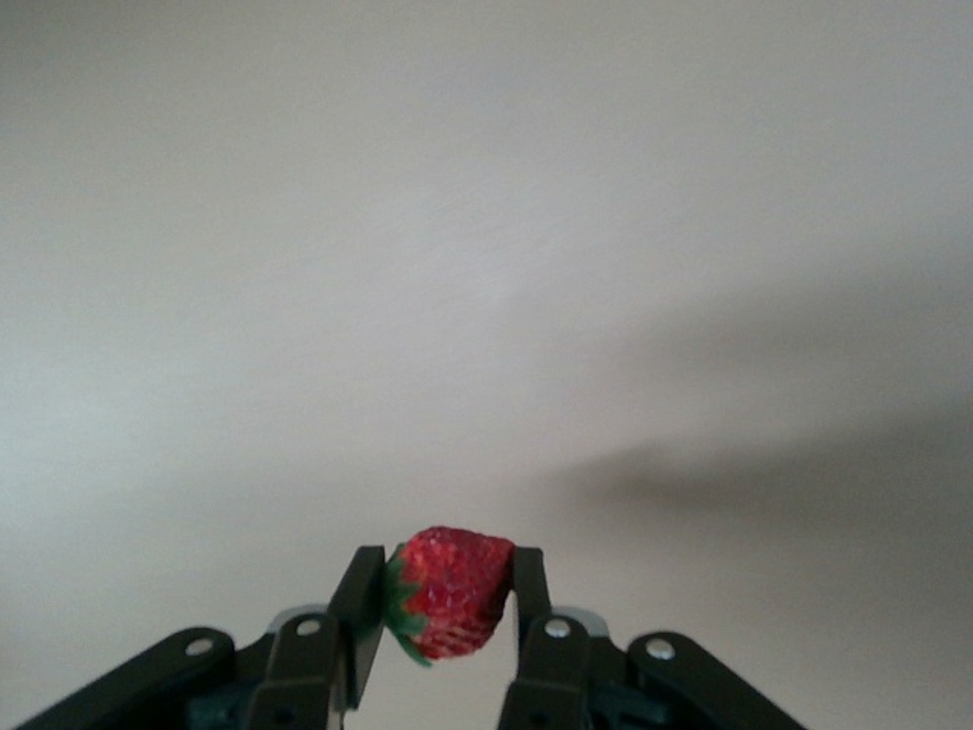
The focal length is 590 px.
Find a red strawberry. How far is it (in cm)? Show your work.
Location: (450, 577)
Edge pixels: (435, 659), (456, 530)
Size in pixels = √((456 − 435)² + (659 − 530)²) = 131 px
Actual size ≈ 3.1 cm
Depth = focal length × actual size ÷ size in pixels = 590 × 3.1 ÷ 131 = 14.0 cm
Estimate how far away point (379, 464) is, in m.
0.28
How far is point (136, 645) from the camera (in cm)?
34.2
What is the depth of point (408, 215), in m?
0.26
